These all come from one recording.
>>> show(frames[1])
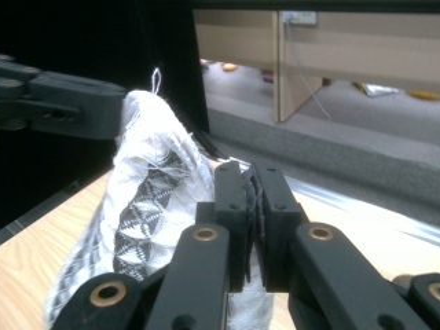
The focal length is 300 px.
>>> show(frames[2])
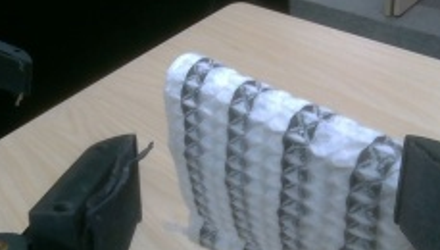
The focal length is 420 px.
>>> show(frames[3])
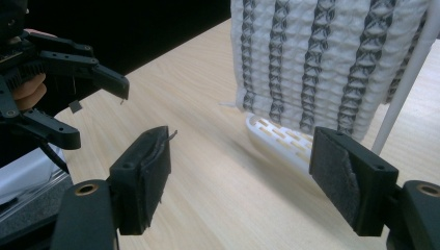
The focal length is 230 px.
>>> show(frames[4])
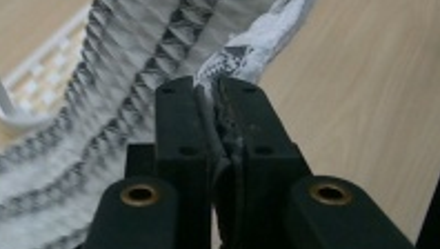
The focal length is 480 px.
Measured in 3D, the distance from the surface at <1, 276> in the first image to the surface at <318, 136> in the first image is 5 feet.
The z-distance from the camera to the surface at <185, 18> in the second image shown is 5 feet.
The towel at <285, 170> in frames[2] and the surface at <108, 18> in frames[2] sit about 4 feet from each other.
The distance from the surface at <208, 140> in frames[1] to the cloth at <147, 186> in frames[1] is 5 feet.
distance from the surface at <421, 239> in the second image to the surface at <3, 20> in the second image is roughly 4 feet
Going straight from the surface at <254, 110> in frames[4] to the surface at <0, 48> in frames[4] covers 1 foot.
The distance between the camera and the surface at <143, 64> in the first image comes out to 5 feet.
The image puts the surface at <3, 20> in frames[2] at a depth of 4 feet.
